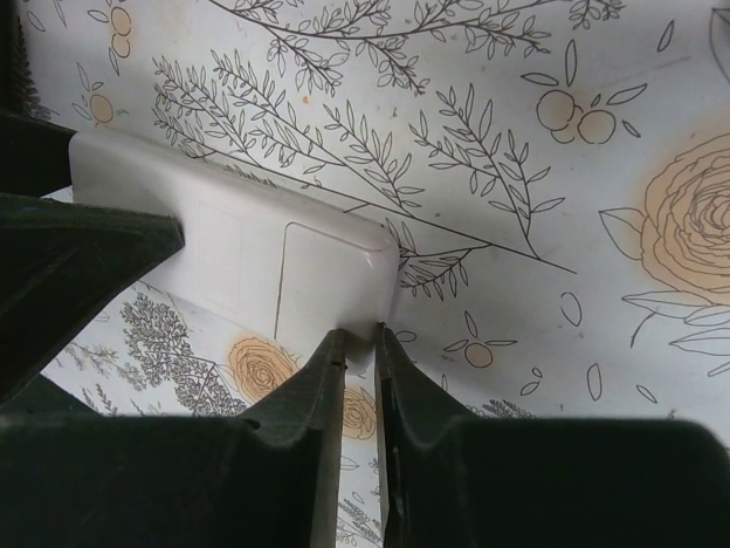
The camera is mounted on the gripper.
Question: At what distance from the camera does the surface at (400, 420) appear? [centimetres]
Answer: 7.5

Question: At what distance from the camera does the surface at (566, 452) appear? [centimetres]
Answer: 3.2

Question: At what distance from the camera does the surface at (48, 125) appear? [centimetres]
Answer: 17.1

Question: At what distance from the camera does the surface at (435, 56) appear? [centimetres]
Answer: 12.1

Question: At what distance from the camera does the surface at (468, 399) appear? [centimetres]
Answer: 15.8

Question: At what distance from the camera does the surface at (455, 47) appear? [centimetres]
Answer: 11.8

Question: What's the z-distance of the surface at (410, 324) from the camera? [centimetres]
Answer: 15.7

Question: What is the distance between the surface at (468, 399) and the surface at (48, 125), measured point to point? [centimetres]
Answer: 18.4

